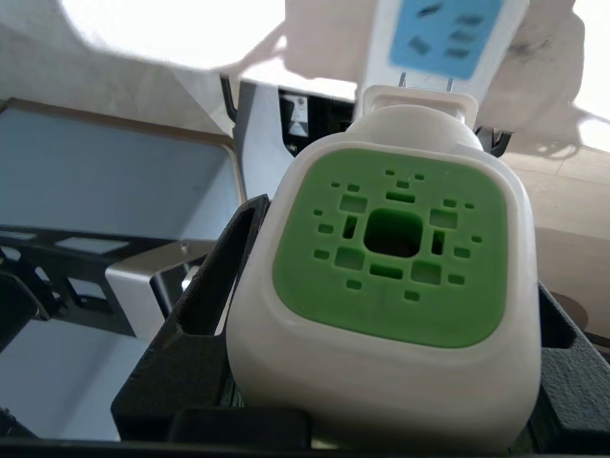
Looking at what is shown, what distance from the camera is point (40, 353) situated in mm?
928

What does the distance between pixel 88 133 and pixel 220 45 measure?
4.358ft

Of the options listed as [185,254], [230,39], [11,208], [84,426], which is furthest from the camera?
[11,208]

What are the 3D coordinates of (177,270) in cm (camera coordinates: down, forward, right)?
(4.3, 43.4, -13.2)

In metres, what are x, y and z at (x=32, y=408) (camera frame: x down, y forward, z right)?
(0.365, 0.859, -0.554)

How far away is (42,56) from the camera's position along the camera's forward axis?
1.26 m

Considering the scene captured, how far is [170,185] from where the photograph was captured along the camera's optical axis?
122.3cm

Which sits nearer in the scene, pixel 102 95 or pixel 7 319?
pixel 7 319

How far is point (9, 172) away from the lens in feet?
4.04

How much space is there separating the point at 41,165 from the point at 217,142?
51.3cm

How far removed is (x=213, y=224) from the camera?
1.16 metres

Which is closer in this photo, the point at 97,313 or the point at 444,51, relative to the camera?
the point at 444,51

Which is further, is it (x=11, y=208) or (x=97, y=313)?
(x=11, y=208)

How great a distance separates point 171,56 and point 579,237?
4.803 feet

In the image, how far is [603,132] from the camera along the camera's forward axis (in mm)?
173

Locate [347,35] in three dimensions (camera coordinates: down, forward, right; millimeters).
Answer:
(-81, 171, 18)

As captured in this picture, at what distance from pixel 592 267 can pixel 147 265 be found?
4.910 feet

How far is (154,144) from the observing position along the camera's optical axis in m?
1.32

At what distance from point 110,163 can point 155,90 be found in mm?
256

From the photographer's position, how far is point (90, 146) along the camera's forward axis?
130.4 cm

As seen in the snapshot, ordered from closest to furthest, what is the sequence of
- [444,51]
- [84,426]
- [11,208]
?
[444,51] → [84,426] → [11,208]

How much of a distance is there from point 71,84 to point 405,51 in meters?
1.46

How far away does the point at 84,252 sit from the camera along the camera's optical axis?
0.45m
